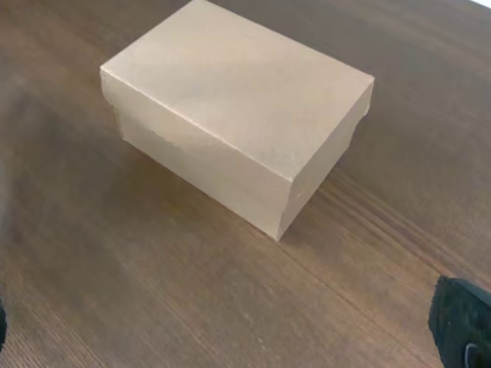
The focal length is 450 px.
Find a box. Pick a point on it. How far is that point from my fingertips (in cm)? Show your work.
Where the fingertips would meet: at (220, 298), depth ≈ 9.5 cm
Box: at (242, 107), depth ≈ 36.1 cm
Ahead = object depth − fingertip depth = 36.1 − 9.5 = 26.6 cm
Right of the fingertips ≈ 1.7 cm
Down from the fingertips ≈ -5.6 cm
Distance = √(ahead² + right² + down²) = √(26.6² + 1.7² + (-5.6)²) = 27.2 cm
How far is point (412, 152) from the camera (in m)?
0.462
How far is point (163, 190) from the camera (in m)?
0.432
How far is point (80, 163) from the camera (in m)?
0.451
